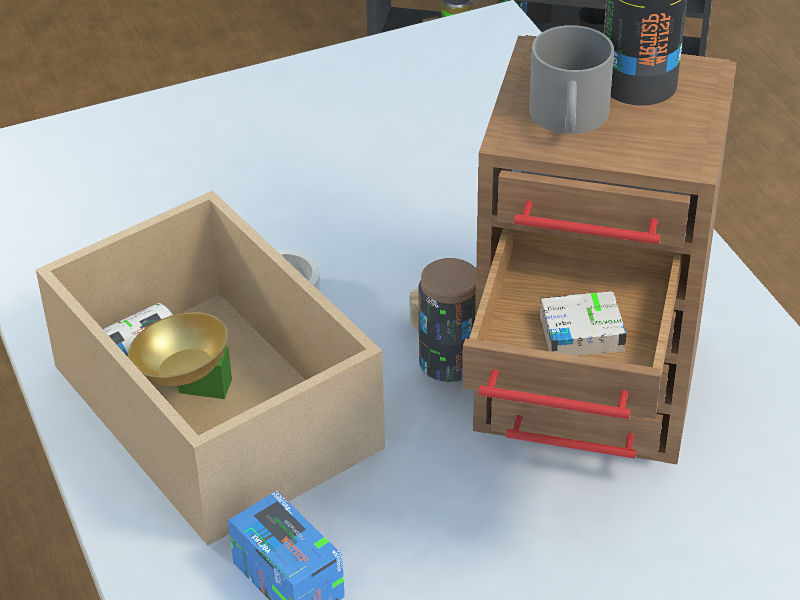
<question>the depth at the mug near (571, 90)?</question>
<answer>1.9 meters</answer>
<question>What's the 3D distance point (343, 35) to the mug near (571, 90)?</question>
<answer>2.4 meters</answer>
<question>Could you estimate how far the jar near (445, 316) is from the camera?</question>
<answer>2.2 meters</answer>
<question>Of the two, the bowl near (179, 348) and the box near (583, 324), which one is farther back?</question>
<answer>the bowl</answer>
